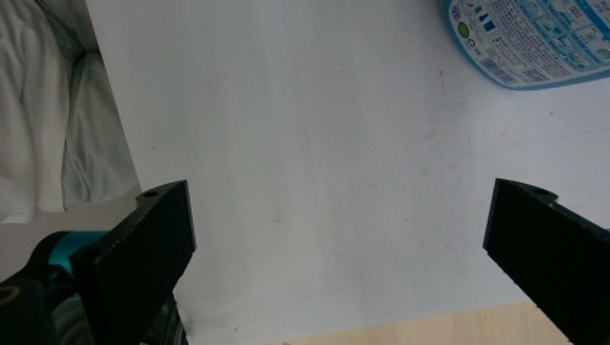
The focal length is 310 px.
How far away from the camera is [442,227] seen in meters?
0.234

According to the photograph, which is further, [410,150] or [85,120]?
[85,120]

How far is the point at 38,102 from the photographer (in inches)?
12.98

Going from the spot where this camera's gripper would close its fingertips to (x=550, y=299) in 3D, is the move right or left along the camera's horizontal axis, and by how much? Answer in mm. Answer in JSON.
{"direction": "right", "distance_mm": 51}

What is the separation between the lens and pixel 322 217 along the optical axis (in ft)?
0.780

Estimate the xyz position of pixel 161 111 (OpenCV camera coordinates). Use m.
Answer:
(-0.106, -0.045, 0.232)

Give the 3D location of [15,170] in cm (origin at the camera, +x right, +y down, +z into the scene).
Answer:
(-30.3, -0.2, 32.5)

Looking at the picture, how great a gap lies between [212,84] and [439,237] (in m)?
0.204

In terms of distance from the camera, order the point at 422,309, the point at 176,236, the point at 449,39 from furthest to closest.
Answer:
the point at 422,309 → the point at 449,39 → the point at 176,236

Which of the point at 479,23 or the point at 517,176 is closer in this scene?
the point at 479,23

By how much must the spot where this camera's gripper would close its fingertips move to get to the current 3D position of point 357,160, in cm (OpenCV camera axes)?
(3.0, -1.5, 11.8)

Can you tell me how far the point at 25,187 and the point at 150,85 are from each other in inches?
9.20

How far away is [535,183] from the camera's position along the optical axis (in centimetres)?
22.6

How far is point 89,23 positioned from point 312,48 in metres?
0.318

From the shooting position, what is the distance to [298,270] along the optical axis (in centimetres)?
24.5

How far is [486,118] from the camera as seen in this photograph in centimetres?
22.1

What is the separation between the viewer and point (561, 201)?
22.7 centimetres

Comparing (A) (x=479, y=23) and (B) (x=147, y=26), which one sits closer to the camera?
(A) (x=479, y=23)

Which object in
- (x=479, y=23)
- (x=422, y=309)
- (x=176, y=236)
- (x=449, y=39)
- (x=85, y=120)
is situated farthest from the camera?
(x=85, y=120)

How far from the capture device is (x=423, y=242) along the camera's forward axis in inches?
9.31

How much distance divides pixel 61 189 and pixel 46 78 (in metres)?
0.123

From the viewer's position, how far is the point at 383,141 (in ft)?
0.745

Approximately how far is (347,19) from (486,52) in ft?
0.301

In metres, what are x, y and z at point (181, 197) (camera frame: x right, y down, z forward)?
(-0.037, 0.008, 0.093)

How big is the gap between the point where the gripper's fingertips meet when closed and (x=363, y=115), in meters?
0.127

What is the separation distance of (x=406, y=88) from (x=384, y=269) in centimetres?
13.6

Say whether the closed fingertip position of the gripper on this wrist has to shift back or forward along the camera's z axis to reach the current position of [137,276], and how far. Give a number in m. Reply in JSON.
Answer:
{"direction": "back", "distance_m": 0.043}
